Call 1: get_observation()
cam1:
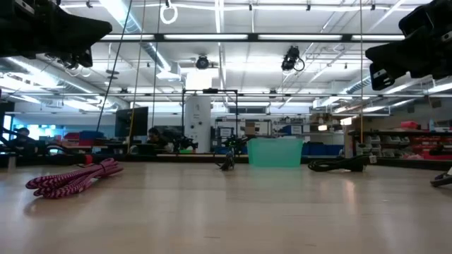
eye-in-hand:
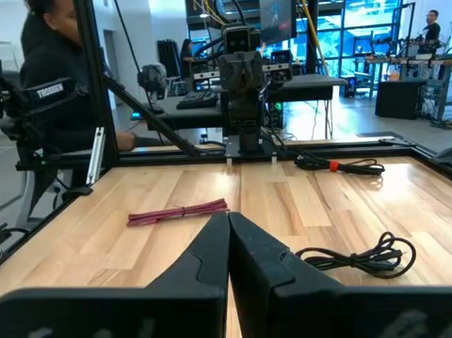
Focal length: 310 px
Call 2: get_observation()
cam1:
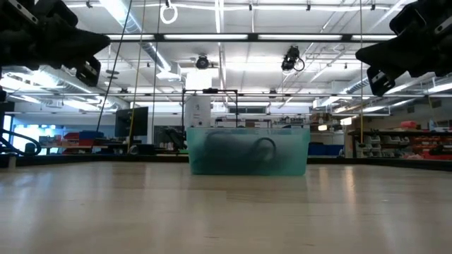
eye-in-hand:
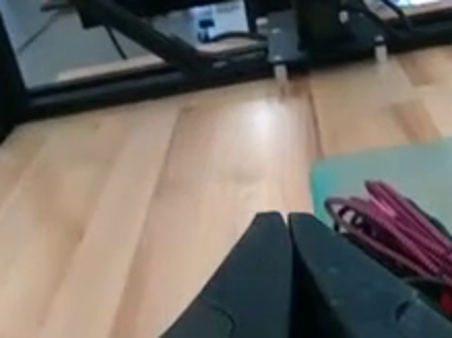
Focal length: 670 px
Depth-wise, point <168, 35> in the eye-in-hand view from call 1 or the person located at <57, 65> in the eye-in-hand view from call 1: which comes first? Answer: person located at <57, 65> in the eye-in-hand view from call 1
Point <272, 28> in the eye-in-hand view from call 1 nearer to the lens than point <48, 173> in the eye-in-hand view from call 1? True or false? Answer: false
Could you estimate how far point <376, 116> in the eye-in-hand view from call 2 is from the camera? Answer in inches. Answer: 22.9
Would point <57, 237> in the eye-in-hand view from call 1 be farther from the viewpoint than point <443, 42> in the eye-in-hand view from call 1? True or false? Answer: false
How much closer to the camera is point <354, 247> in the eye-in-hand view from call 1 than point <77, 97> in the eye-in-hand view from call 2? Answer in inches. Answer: 13.8
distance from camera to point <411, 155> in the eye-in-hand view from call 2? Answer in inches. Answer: 19.9
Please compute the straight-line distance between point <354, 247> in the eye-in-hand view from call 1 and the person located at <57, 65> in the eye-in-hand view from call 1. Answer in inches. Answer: 34.4
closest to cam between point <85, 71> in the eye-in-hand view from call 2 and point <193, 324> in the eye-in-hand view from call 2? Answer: point <193, 324> in the eye-in-hand view from call 2
